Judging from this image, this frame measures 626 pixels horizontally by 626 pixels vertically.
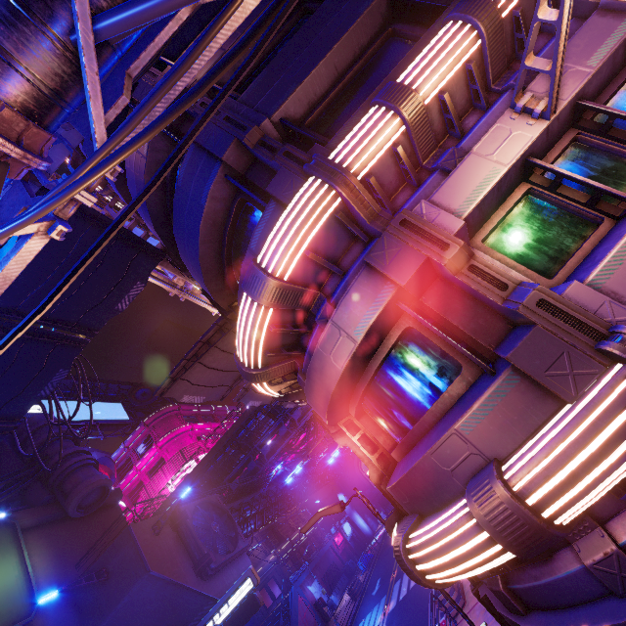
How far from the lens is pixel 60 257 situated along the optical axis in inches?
362

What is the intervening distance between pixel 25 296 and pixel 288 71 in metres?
9.56

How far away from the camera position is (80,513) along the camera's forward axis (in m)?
20.1

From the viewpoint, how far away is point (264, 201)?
648cm

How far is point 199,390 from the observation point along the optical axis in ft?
42.3

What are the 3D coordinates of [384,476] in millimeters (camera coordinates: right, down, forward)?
(1586, 3615, 6906)

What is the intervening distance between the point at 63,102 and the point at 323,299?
177 inches

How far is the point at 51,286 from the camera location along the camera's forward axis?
31.2ft

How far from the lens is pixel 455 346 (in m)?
4.22

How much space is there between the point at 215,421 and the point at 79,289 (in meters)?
58.3

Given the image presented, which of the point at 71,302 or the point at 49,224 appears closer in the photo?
the point at 49,224

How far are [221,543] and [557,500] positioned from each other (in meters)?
23.4

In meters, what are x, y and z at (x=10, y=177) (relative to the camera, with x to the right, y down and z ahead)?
(-3.85, -1.72, 3.98)

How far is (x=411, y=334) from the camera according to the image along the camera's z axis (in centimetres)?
515

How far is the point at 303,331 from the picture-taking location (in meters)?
6.09

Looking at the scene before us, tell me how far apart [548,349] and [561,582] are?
3.07m

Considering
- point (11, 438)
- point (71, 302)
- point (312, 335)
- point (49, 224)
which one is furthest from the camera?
point (11, 438)

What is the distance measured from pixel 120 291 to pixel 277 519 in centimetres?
5131

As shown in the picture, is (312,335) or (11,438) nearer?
(312,335)

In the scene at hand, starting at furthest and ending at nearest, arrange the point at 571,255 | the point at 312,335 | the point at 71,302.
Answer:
the point at 71,302
the point at 312,335
the point at 571,255

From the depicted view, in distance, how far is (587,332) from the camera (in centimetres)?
343

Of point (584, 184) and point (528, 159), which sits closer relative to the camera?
point (584, 184)

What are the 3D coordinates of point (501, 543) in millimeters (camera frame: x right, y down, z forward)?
(2061, 2521, 3426)
